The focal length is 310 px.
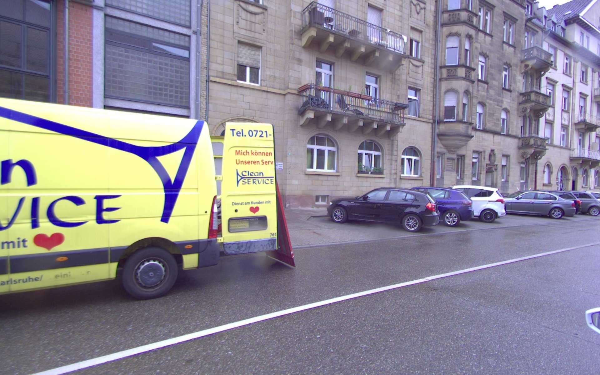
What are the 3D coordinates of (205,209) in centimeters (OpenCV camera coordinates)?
(-140, 28, 446)

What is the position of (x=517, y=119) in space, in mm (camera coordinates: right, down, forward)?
(18901, -5916, 27011)

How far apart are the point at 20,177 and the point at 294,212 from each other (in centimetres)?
1020

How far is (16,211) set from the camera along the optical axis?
132 inches

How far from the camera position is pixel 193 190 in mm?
4405

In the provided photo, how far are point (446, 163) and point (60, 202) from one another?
903 inches

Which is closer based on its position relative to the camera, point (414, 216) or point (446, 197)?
point (414, 216)

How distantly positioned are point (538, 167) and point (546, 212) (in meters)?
15.4

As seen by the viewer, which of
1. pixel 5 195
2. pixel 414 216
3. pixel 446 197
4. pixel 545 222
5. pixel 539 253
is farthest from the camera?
pixel 545 222

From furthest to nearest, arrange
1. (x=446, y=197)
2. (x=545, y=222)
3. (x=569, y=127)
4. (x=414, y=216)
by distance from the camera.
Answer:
(x=569, y=127)
(x=545, y=222)
(x=446, y=197)
(x=414, y=216)

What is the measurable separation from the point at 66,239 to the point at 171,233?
115cm

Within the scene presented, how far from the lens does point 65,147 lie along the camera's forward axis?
12.0ft

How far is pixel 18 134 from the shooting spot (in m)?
3.44

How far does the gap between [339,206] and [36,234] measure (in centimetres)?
945

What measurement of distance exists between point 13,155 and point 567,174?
4283 cm

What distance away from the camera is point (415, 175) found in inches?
794

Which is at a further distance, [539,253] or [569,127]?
[569,127]

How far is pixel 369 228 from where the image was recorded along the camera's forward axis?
1050 centimetres

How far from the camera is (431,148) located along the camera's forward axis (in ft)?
68.5

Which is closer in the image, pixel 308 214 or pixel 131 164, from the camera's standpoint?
pixel 131 164

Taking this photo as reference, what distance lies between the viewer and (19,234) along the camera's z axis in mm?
3390

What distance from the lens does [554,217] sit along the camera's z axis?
52.6 ft

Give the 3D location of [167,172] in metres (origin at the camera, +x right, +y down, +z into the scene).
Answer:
(-1.84, -0.22, 4.22)
